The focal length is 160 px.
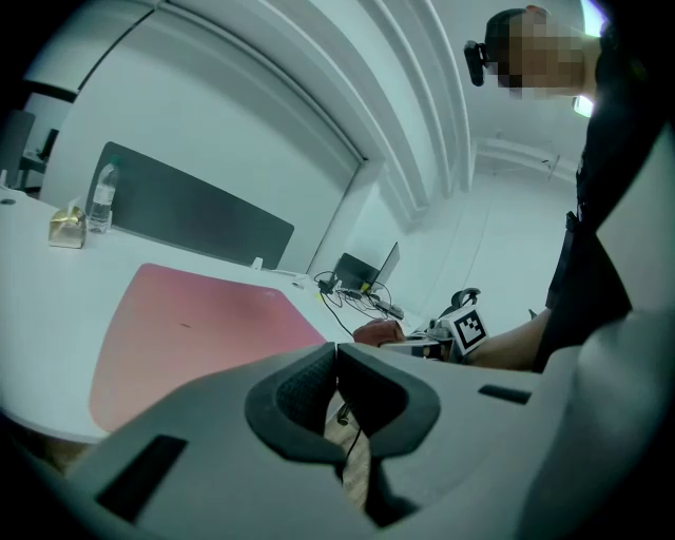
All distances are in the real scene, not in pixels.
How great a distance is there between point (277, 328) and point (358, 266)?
92.7 cm

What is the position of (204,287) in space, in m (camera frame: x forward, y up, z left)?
(0.334, -0.049, 0.341)

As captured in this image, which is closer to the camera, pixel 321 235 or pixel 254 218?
pixel 254 218

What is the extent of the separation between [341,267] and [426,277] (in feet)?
3.942

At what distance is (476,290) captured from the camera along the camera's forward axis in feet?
2.745

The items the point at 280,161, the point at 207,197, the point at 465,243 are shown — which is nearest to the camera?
the point at 207,197

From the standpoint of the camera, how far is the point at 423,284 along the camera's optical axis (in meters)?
1.736

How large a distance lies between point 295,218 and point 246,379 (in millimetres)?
1043

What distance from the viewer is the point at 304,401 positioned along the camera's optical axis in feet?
0.225

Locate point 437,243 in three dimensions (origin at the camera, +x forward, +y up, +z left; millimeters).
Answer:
(1736, 305, -1200)

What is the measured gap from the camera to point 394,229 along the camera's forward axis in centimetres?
166.2

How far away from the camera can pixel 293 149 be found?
2.612ft

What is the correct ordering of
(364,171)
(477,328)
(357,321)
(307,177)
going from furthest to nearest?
(364,171), (307,177), (357,321), (477,328)

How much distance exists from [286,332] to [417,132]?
174.7cm

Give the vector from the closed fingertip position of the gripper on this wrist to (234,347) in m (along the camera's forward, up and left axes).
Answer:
(0.121, -0.085, 0.187)

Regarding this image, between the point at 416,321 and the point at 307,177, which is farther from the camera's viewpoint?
the point at 416,321

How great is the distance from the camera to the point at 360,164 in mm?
1196

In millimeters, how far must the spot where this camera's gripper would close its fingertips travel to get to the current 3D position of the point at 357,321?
595

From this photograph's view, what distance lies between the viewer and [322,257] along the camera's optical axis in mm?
1197

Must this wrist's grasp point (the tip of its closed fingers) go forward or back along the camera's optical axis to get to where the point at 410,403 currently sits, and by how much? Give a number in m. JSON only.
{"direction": "back", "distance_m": 0.065}

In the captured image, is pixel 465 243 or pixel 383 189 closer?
pixel 383 189

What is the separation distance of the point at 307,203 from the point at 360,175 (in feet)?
1.729

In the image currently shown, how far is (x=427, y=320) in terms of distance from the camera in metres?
1.624

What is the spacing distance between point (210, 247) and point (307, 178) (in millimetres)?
724

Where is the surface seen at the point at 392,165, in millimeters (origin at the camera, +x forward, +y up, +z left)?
(1195, 893, -473)

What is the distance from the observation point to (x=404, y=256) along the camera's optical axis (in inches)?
74.99

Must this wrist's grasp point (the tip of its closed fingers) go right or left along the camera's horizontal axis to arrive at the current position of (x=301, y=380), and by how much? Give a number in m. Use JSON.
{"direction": "left", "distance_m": 0.026}
